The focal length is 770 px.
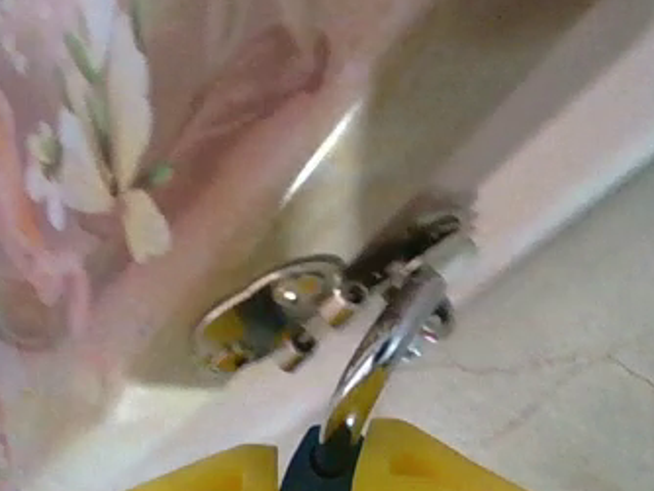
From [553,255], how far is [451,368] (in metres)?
0.037

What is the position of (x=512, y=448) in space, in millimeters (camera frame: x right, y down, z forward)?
(37, 41, 160)

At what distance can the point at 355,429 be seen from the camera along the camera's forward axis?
8.9cm

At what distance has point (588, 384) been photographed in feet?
0.473

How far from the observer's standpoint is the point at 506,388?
0.158m

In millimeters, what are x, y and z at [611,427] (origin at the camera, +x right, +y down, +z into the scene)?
(51, 32, 143)

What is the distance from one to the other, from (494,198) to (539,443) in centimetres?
5.0

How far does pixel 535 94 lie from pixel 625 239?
0.097 feet

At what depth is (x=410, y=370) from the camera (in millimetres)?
177

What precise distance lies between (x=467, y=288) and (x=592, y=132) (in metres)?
0.045

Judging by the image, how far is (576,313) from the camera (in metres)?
0.143

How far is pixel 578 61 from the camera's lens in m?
0.121

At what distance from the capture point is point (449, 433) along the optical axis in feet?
0.565

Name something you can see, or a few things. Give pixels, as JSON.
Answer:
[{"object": "silver shackle", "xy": [382, 345]}]

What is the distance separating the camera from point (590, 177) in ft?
0.439
